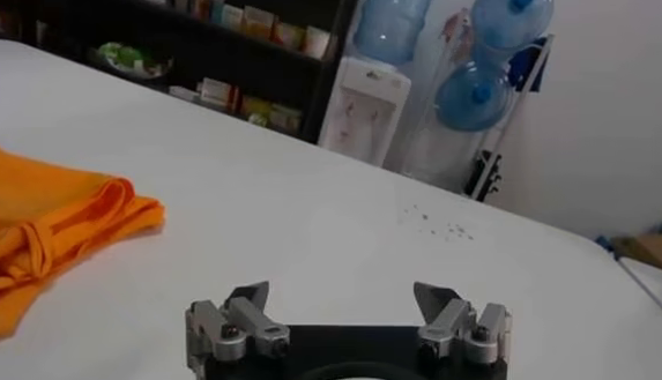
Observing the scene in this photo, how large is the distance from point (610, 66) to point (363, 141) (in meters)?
1.15

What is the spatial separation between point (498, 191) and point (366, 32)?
1.07m

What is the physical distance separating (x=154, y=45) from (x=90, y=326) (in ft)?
6.86

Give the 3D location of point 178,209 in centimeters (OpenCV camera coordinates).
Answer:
(-16.2, 2.1, 39.6)

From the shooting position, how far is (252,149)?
1.982 ft

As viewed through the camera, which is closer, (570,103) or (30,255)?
(30,255)

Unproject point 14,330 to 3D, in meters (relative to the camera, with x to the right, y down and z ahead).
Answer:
(-0.195, 0.087, 0.225)

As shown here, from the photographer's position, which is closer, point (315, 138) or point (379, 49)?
point (379, 49)

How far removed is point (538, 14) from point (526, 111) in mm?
612

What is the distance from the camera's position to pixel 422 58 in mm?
1809

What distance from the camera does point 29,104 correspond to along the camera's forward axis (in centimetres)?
51.6

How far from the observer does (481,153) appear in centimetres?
185.1

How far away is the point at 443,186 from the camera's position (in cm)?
203.8

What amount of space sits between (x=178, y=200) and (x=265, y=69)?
1651 mm

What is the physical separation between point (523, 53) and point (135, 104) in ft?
4.64

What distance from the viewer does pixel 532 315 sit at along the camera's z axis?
410 mm

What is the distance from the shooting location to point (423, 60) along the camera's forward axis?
1.81 metres

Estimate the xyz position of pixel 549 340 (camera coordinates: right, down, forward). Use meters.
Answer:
(0.220, 0.151, 0.378)

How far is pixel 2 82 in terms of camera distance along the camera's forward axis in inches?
21.97

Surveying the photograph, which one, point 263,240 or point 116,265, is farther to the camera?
point 263,240

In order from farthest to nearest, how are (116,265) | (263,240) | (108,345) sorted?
(263,240)
(116,265)
(108,345)

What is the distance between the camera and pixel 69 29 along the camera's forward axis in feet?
6.65

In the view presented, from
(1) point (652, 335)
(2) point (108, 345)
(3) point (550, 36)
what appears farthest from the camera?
(3) point (550, 36)
